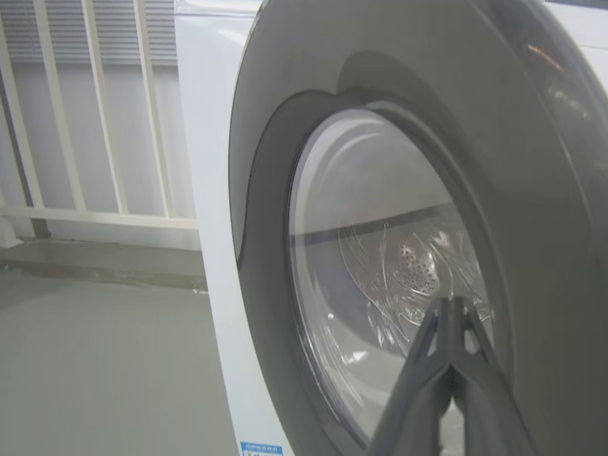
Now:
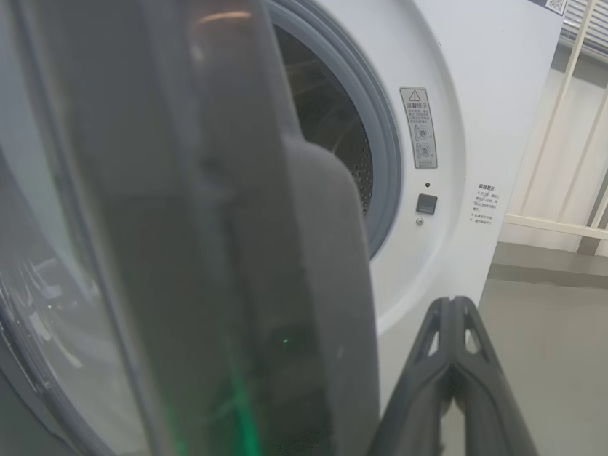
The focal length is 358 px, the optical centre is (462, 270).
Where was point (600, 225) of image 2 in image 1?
out of view
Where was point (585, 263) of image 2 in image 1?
out of view
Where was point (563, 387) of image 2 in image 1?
out of view
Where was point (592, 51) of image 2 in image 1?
out of view
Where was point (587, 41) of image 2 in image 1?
out of view
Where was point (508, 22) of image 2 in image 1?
out of view
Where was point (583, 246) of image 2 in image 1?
out of view
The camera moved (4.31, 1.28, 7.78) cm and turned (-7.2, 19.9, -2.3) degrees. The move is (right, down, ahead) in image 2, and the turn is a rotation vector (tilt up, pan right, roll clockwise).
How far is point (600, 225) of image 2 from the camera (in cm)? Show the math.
Match in image 1: out of view, so can't triangulate
Depth ≈ 166.5 cm
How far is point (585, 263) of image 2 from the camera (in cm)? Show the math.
Match in image 1: out of view, so can't triangulate
Depth ≈ 166.4 cm
